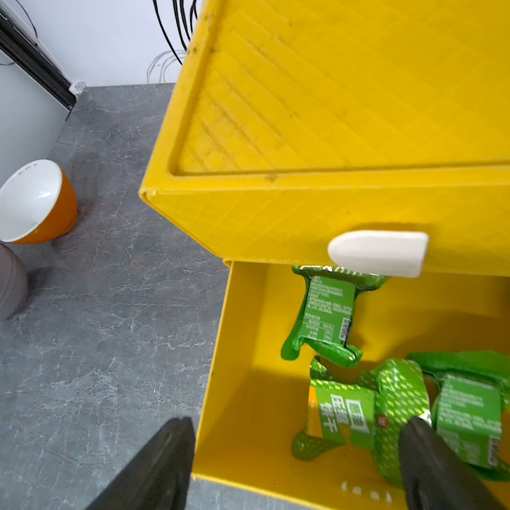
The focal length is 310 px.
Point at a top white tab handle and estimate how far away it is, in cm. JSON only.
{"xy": [386, 253], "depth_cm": 12.3}
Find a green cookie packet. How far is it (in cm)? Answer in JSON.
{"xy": [324, 321], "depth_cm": 21.3}
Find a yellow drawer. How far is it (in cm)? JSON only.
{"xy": [439, 311], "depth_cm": 21.2}
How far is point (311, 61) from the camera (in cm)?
12.8
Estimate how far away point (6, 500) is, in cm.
33.5
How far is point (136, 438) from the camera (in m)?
0.32
